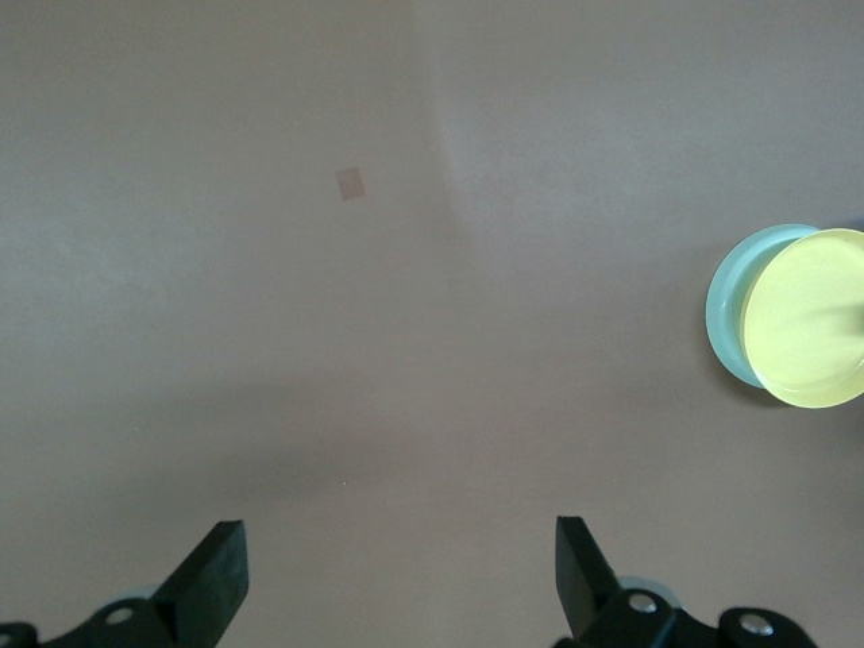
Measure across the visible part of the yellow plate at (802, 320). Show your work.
Real span ≈ 17.5 cm
Edges: (802, 238), (802, 407)
Span in pixels = 407 - 238 = 169 px
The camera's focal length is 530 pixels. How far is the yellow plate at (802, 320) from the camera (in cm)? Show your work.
Distance from the camera = focal length * real span / span in pixels = 530 * 17.5 / 169 = 54.9 cm
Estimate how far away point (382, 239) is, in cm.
54.0
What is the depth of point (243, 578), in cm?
14.9
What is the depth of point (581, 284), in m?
0.56
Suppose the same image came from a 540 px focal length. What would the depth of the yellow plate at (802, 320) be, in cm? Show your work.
Distance from the camera = focal length * real span / span in pixels = 540 * 17.5 / 169 = 55.9 cm
